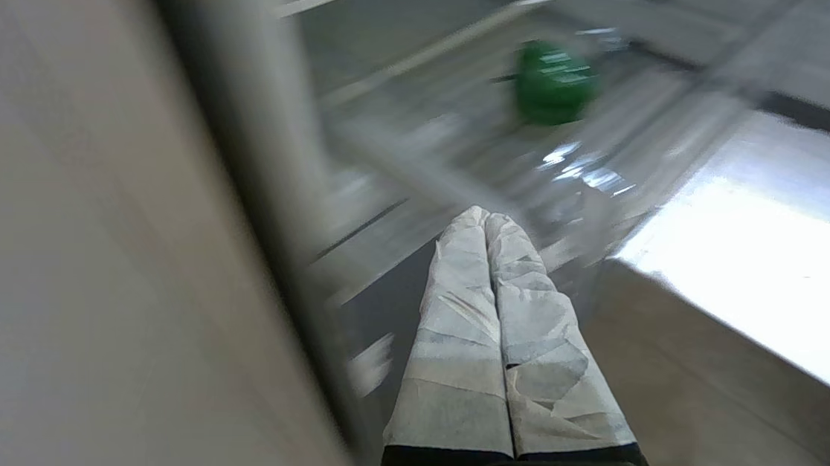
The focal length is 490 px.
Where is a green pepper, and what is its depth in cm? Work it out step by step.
Position in the image: (555, 79)
Opposite edges: (518, 71), (585, 106)
Span in the image = √((585 - 518)² + (106 - 71)²) = 76 px
Real span ≈ 8.4 cm
Depth = focal length · real span / span in the image = 490 · 8.4 / 76 = 54.2 cm
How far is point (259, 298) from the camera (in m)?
0.53
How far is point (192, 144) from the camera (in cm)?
38.3
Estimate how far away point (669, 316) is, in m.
1.38
